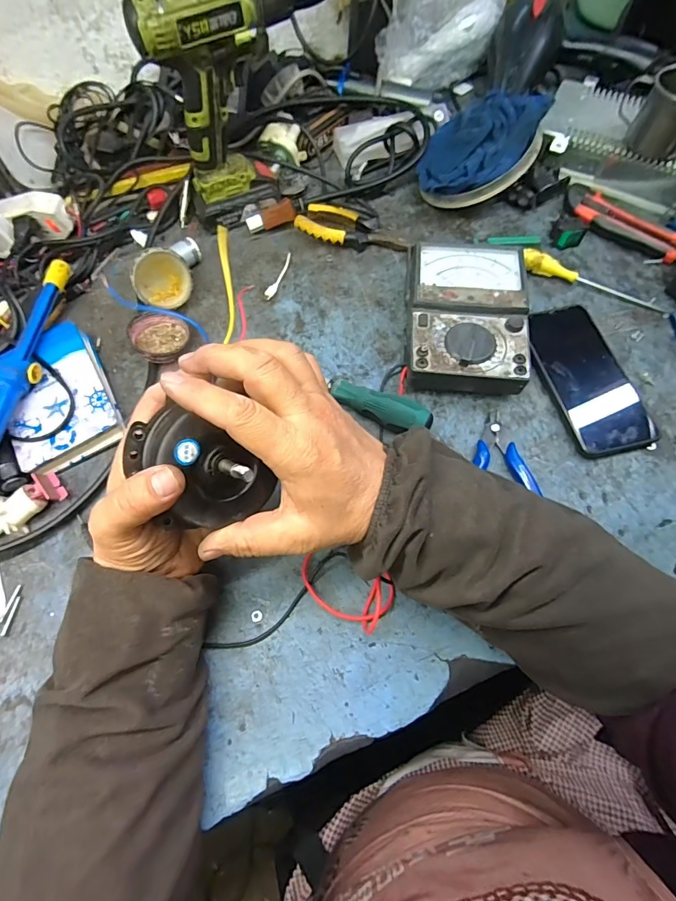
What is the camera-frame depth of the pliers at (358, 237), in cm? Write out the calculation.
Edges: (293, 219), (410, 244)
Physical span across the view ≈ 14.4 cm
Span in pixels = √((410 − 293)² + (244 − 219)²) = 120 px
Focal length ≈ 420 px
Distance = focal length × physical span / span in pixels = 420 × 14.4 / 120 = 50.4 cm
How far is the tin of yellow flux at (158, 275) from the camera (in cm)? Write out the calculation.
Edges: (131, 280), (192, 280)
Physical span across the view ≈ 6.8 cm
Span in pixels = 192 − 131 = 61 px
Distance = focal length × physical span / span in pixels = 420 × 6.8 / 61 = 46.8 cm
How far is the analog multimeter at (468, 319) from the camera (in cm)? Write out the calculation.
Edges: (469, 245), (469, 393)
Physical span across the view ≈ 15.2 cm
Span in pixels = 393 − 245 = 148 px
Distance = focal length × physical span / span in pixels = 420 × 15.2 / 148 = 43.1 cm
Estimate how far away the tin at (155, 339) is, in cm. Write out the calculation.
Edges: (129, 338), (192, 338)
Physical span across the view ≈ 6.8 cm
Span in pixels = 192 − 129 = 63 px
Distance = focal length × physical span / span in pixels = 420 × 6.8 / 63 = 45.3 cm
